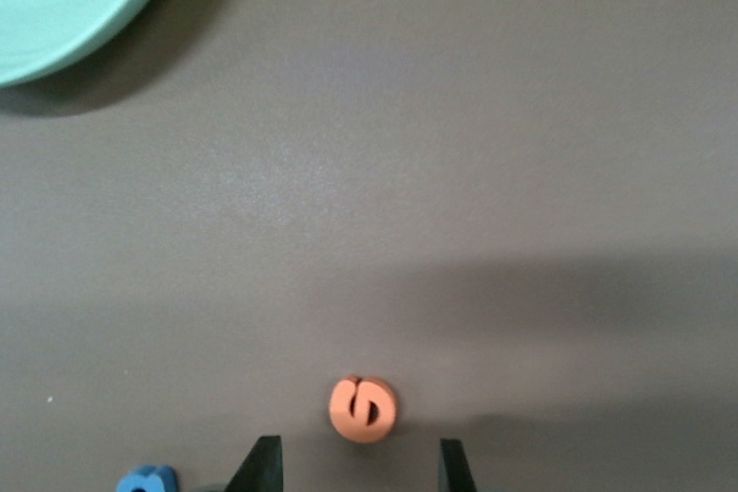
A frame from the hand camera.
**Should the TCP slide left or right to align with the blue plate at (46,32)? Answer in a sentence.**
I'd say left.

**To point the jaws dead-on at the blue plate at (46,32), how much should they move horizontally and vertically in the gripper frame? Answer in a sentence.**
It's 0.120 meters left and 0.155 meters up in the gripper's frame.

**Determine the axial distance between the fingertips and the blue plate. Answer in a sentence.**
I'd say 0.032 meters.

